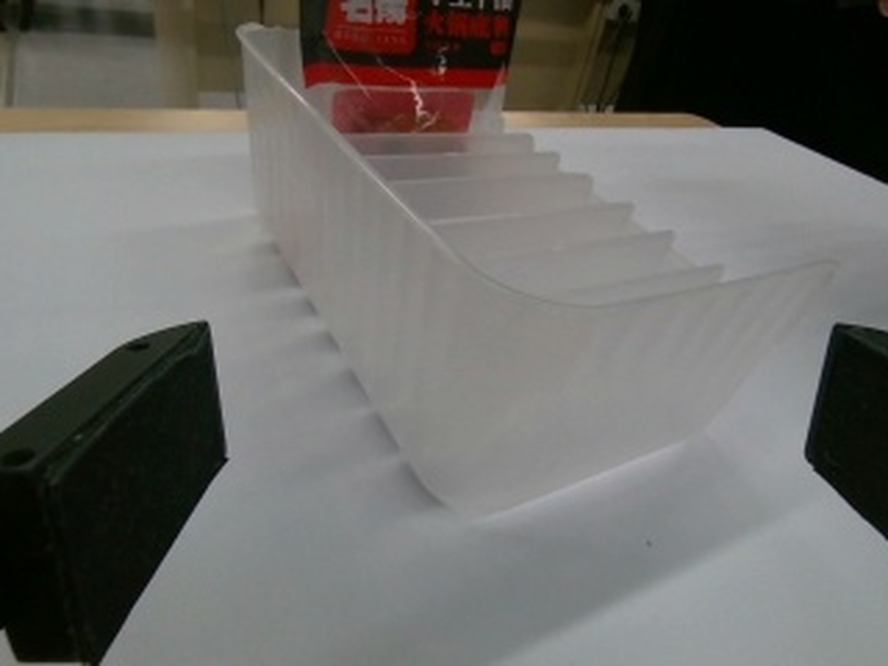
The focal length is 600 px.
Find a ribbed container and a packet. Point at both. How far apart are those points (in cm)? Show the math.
Ribbed container: pixel (553, 351), depth ≈ 14.2 cm
Packet: pixel (406, 59), depth ≈ 26.6 cm
Gap across the image ≈ 13.3 cm
Depth gap = 26.6 − 14.2 = 12.4 cm
Total distance = √(gap across the image² + depth gap²) = √(13.3² + 12.4²) = 18.2 cm
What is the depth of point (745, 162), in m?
0.562
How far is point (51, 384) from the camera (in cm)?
20.6
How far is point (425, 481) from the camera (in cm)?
19.0
